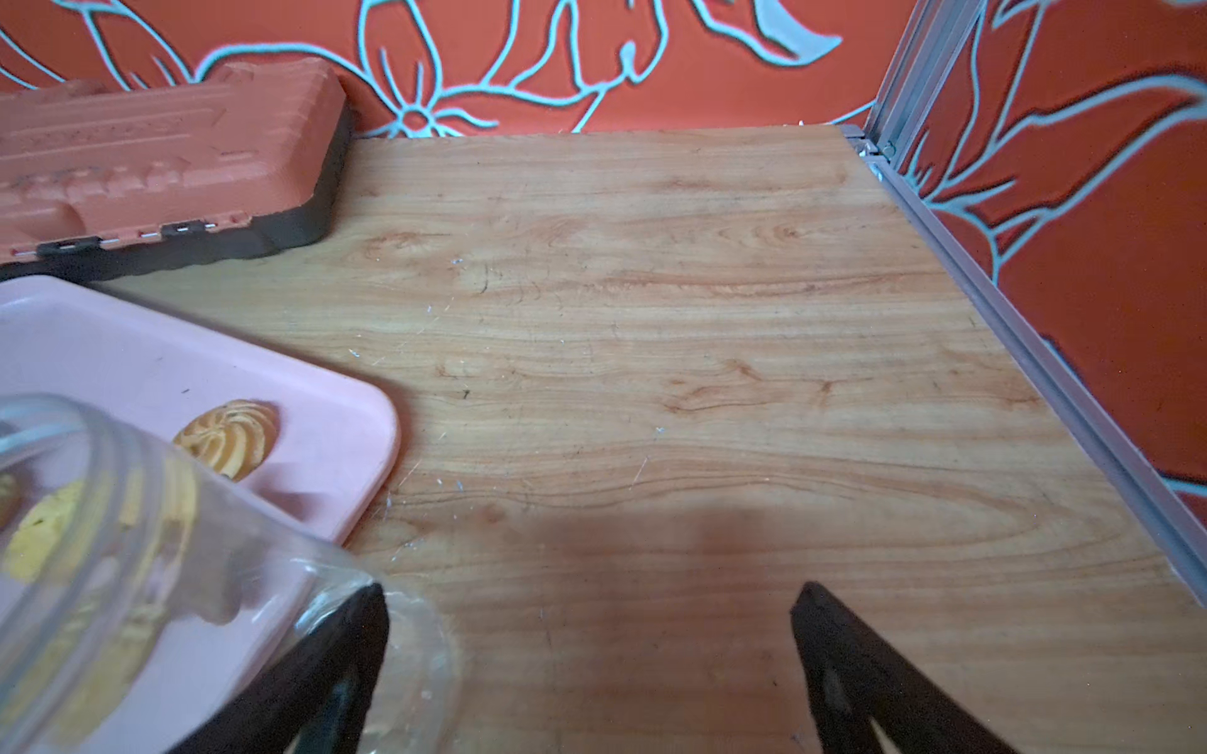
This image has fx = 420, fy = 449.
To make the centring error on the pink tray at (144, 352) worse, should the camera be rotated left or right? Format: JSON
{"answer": "right"}
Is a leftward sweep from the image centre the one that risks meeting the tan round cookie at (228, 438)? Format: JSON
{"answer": "yes"}
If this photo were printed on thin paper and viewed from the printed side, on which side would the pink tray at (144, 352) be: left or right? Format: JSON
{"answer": "left"}
